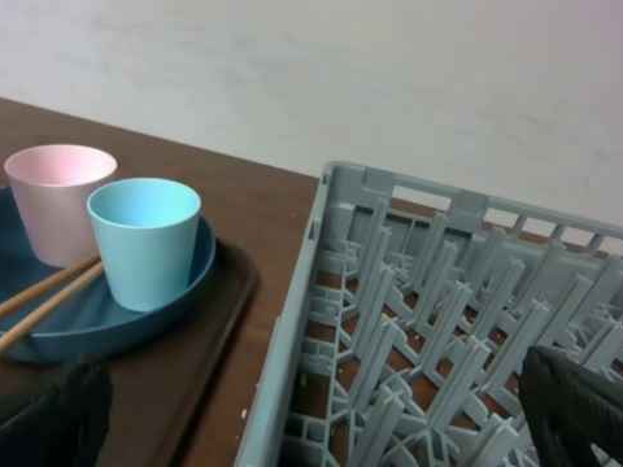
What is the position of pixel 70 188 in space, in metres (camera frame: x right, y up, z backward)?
(-0.168, 0.031, -0.290)

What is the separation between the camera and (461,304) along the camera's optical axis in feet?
0.982

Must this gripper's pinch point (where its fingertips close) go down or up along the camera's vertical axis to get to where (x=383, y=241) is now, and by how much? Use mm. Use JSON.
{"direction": "up", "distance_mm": 28}

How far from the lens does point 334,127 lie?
577mm

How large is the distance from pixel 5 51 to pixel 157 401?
0.616 metres

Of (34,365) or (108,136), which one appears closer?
(34,365)

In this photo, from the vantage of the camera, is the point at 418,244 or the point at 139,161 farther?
the point at 139,161

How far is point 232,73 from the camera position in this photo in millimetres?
564

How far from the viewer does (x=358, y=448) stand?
0.727 feet

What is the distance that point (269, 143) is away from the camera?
1.980 feet

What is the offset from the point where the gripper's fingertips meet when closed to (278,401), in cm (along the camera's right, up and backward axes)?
(-1.2, -3.3, -7.5)

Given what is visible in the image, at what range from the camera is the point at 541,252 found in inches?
15.96

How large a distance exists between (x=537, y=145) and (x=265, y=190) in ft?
1.166

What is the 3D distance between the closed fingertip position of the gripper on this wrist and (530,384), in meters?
0.050

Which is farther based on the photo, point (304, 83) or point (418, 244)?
point (304, 83)

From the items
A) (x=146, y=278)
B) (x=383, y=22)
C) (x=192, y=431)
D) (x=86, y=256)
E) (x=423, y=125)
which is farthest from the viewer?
(x=423, y=125)

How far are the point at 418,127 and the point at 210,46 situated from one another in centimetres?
29.5

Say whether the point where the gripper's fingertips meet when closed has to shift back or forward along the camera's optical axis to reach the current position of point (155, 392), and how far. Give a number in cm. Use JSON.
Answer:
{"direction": "forward", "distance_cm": 17.2}

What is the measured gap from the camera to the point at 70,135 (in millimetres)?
575

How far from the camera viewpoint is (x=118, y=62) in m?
0.584

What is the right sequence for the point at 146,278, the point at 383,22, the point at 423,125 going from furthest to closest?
the point at 423,125 > the point at 383,22 > the point at 146,278

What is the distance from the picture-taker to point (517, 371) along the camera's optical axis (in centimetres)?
31.6

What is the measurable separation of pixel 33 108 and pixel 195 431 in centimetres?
60.1

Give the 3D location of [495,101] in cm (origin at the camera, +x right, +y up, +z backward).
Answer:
(22.9, 16.5, -52.6)

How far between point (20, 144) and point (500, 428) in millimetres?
599

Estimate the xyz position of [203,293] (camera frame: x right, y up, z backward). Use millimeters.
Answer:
(-92, -51, -354)

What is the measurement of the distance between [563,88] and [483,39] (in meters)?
0.115
